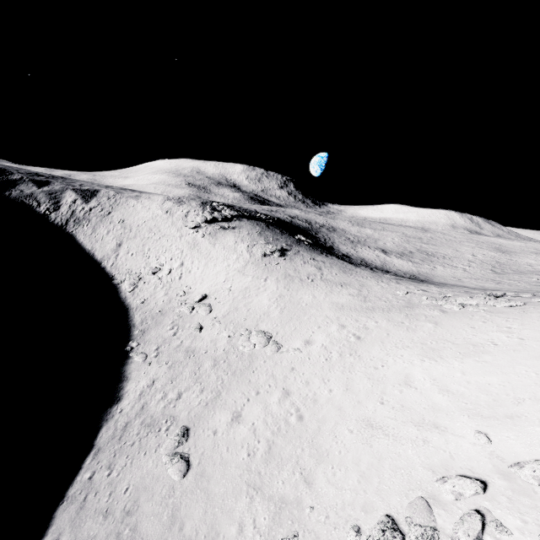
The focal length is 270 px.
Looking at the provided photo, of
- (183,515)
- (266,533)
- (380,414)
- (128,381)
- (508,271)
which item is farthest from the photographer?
(508,271)

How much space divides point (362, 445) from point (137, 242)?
3823cm

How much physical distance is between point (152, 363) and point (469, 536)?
852 inches

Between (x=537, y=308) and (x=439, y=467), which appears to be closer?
(x=439, y=467)

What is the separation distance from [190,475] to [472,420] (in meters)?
12.6

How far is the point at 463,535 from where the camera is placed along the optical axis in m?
7.50

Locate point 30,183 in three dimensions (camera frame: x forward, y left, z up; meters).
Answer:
(42.44, 37.60, 13.59)

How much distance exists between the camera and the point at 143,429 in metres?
15.9

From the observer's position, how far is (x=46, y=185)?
4416 cm

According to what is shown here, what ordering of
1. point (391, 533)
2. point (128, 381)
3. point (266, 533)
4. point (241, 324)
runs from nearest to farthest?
point (391, 533) → point (266, 533) → point (128, 381) → point (241, 324)

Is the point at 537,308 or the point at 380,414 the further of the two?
the point at 537,308

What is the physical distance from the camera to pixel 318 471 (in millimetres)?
11312

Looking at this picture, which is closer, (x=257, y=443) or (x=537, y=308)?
(x=257, y=443)

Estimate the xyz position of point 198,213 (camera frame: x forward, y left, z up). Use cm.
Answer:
(4616, 1219, 959)

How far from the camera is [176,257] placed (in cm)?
3791

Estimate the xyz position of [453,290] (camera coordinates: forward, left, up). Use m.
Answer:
(26.64, -18.11, -2.04)

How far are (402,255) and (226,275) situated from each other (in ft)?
134

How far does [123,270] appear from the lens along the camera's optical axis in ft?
118

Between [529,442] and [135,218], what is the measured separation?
47.5 meters

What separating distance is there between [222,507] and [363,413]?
745 centimetres

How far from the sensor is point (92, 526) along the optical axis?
10.7 m

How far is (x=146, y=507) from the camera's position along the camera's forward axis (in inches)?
445

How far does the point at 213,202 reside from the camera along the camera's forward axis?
173 ft
